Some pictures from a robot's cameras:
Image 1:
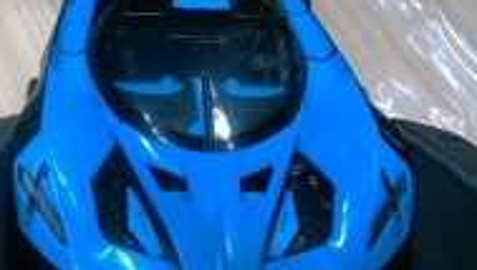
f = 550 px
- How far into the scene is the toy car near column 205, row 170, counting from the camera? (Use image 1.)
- 7.9 cm
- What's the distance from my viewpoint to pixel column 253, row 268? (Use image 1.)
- 7.3 cm
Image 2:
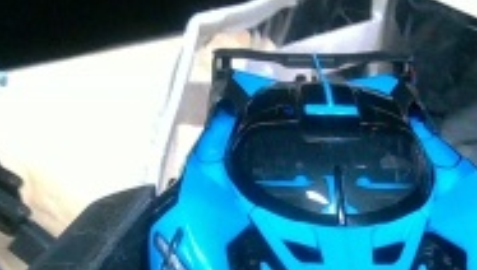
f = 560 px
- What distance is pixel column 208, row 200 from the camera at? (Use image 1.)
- 7.6 cm
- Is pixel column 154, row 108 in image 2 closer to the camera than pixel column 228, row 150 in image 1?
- no
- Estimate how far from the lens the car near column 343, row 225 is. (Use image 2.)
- 8.2 cm
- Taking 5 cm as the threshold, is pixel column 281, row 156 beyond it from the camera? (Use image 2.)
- yes
